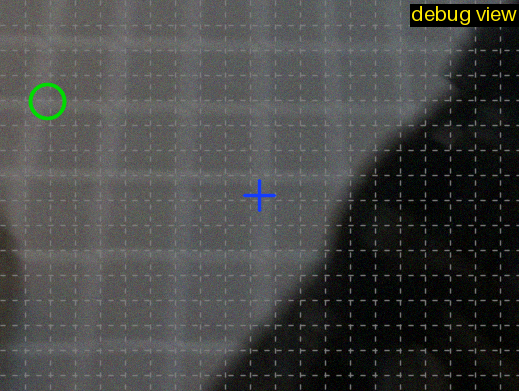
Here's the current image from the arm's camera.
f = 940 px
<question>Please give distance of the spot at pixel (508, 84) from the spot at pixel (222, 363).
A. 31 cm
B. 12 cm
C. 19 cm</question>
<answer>A</answer>
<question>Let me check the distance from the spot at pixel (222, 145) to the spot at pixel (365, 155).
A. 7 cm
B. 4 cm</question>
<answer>A</answer>
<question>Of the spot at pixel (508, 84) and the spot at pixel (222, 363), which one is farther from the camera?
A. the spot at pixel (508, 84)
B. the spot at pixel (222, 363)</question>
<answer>B</answer>
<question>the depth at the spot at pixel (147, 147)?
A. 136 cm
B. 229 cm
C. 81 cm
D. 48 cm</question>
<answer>D</answer>
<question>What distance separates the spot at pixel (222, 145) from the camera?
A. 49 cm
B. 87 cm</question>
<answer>A</answer>
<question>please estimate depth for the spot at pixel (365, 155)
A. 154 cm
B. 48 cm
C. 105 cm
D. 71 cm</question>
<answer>B</answer>
